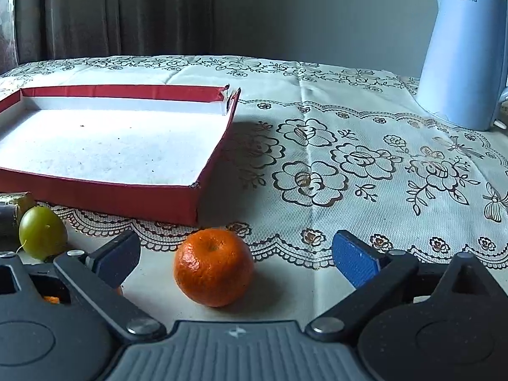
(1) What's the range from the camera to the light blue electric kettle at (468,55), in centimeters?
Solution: The camera is 35.3cm from the light blue electric kettle at (468,55).
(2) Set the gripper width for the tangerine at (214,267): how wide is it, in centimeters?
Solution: Roughly 4.3cm.
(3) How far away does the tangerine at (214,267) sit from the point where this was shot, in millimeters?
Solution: I'd estimate 151mm.
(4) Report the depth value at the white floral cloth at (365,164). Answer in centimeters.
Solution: The white floral cloth at (365,164) sits about 28.8cm away.
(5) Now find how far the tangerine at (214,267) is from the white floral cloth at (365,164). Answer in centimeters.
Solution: roughly 20.0cm
